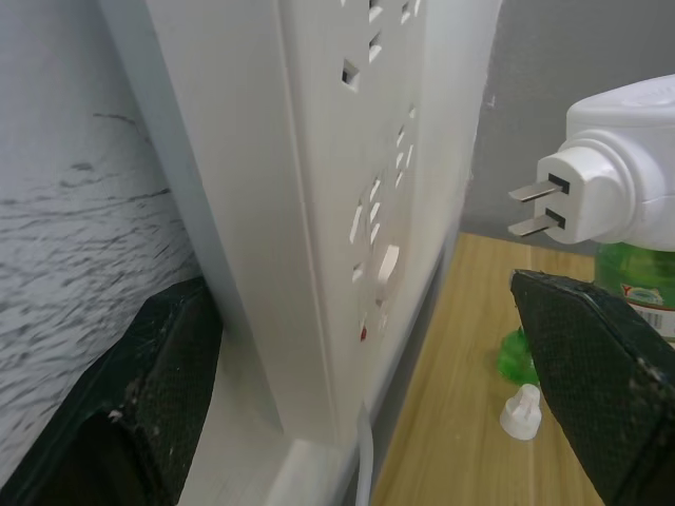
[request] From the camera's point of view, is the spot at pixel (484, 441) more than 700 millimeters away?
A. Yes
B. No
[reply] B
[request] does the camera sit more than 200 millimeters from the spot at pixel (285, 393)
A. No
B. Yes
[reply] A
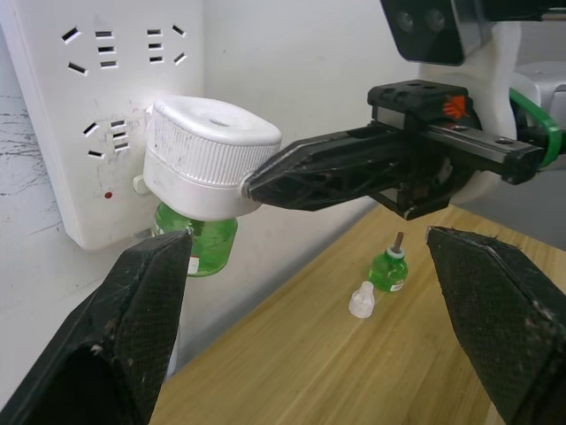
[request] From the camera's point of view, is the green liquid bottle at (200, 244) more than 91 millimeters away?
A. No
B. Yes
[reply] B
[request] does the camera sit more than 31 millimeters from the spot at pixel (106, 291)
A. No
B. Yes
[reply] B
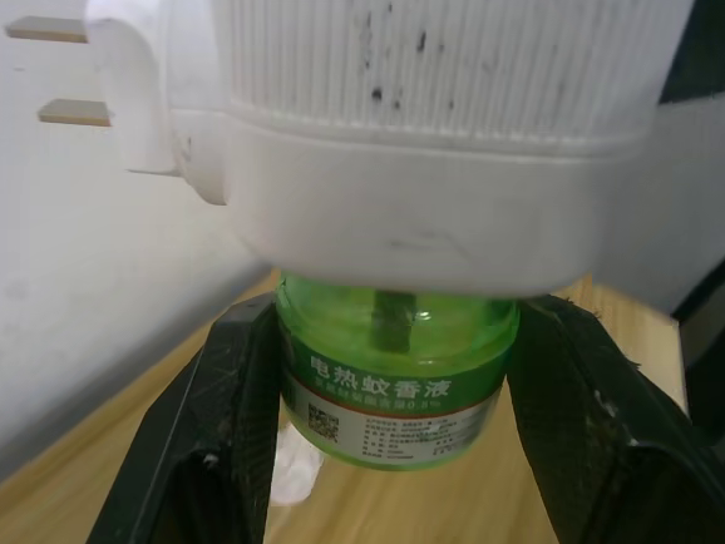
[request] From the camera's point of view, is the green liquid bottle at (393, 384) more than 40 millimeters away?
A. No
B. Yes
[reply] B
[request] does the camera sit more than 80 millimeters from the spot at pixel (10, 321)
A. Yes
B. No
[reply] A
